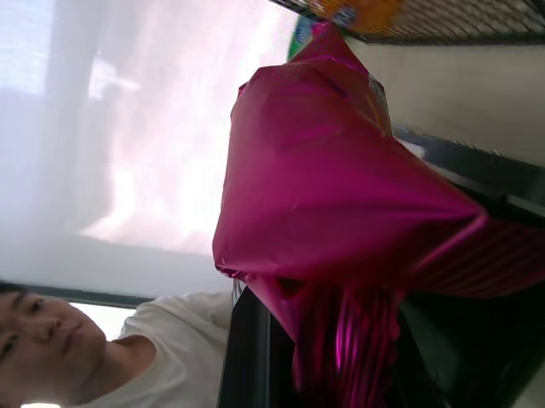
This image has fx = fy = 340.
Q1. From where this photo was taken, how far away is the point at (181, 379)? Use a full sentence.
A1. The distance from the camera to the point at (181, 379) is 60.9 centimetres.

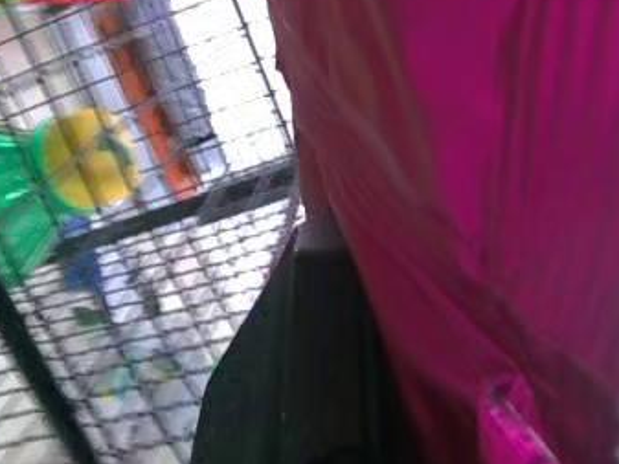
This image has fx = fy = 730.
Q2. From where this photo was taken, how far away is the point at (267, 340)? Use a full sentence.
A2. The distance from the camera to the point at (267, 340) is 6.9 centimetres.

